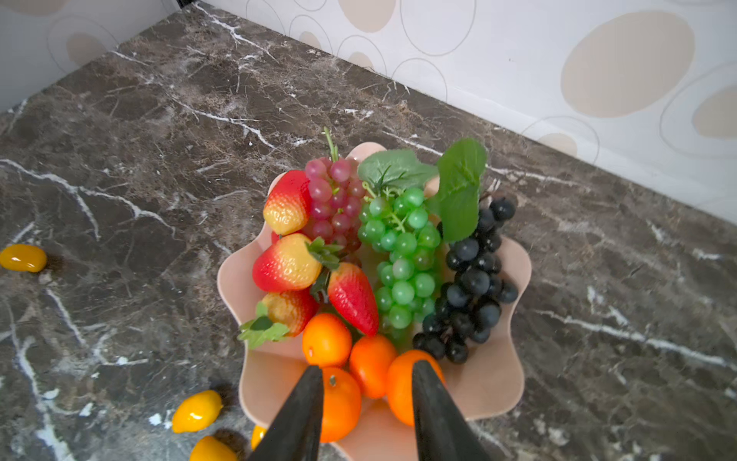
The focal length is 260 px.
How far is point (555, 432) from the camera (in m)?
0.221
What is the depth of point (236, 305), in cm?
20.8
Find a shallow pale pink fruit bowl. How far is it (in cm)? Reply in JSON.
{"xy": [484, 383], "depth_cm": 18.6}
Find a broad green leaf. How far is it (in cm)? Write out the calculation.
Location: (395, 168)
Endpoints: (357, 171), (436, 167)
Size in pixels = sqrt((436 - 357)^2 + (171 - 167)^2) = 79 px
Real size ≈ 7.2 cm
Distance from the camera = focal length * real size / size in pixels = 260 * 7.2 / 79 = 23.7 cm
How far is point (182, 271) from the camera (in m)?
0.282
